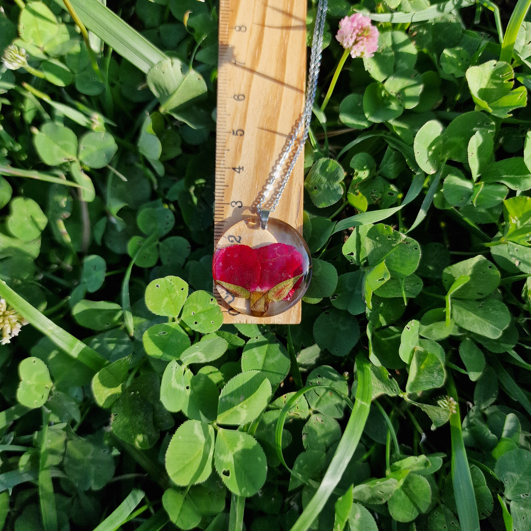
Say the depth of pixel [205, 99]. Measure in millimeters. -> Maybe 169 millimeters.
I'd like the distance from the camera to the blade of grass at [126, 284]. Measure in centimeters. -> 16.4 centimeters from the camera.
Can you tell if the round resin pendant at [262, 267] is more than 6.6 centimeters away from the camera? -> yes
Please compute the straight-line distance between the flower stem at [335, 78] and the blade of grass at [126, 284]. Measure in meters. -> It's about 0.085 meters.
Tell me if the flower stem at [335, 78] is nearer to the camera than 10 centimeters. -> no
